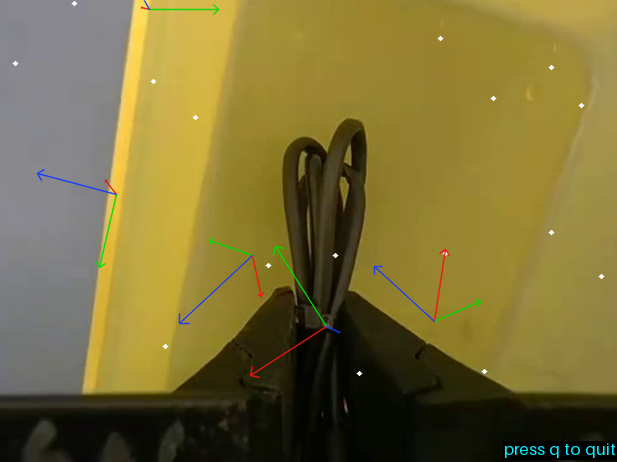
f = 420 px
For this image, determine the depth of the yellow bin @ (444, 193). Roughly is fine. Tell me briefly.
Looks like 14cm.
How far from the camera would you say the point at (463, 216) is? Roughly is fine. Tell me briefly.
Somewhere near 14cm.
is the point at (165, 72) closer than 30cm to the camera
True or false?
true
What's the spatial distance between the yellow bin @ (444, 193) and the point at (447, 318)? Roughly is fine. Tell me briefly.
My estimate is 4cm.
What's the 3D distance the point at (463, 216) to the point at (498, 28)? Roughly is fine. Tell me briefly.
It's about 6cm.
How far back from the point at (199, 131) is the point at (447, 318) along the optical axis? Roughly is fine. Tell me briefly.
By about 3cm.
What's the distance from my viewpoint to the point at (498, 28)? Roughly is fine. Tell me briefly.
Looks like 12cm.
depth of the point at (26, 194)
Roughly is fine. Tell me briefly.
12cm or so.
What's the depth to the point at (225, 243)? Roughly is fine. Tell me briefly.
The depth is 13cm.
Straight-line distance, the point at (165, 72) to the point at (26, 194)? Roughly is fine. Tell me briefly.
6cm
